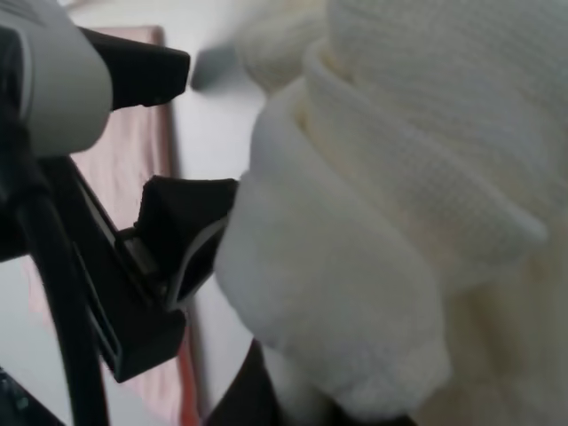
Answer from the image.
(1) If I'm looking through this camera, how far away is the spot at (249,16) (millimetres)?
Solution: I'd say 219 millimetres.
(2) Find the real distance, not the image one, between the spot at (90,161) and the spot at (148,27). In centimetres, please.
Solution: That's roughly 10 centimetres.
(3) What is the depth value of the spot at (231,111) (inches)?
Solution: About 10 inches.
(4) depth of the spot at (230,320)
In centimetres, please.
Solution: Roughly 30 centimetres from the viewpoint.
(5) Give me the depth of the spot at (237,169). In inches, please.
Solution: Around 10 inches.
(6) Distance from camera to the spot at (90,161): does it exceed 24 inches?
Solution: No
